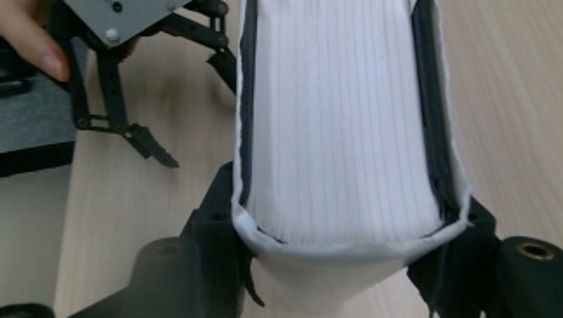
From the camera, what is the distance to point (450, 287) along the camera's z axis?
0.079 meters

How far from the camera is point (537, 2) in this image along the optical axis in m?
0.340

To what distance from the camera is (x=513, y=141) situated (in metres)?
0.287

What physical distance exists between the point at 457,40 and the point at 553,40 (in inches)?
3.23

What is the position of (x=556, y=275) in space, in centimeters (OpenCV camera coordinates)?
(4.7, 2.0, 6.3)

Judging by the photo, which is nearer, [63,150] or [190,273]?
[190,273]

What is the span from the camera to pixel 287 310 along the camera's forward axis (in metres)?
0.253

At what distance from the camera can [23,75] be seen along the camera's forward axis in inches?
45.90

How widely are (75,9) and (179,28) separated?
71 mm

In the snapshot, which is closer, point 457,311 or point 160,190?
point 457,311

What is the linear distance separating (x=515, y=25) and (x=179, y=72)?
11.97 inches

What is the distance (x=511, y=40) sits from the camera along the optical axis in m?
0.325

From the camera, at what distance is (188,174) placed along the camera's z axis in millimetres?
302

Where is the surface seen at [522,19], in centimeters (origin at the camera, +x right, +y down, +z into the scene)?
(21.7, -12.5, 33.3)

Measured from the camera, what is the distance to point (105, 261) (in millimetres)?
278

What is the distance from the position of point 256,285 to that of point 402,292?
3.91 inches

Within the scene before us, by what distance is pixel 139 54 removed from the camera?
0.357 metres

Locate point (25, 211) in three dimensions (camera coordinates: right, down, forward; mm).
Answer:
(-256, 52, 382)

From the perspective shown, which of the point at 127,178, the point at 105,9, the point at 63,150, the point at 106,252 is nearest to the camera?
the point at 105,9

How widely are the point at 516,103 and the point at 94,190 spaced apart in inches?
13.65

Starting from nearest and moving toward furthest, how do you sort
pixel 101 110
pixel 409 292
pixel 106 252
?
1. pixel 409 292
2. pixel 106 252
3. pixel 101 110

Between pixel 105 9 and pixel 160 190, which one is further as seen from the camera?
pixel 160 190

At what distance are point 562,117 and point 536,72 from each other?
0.045 meters
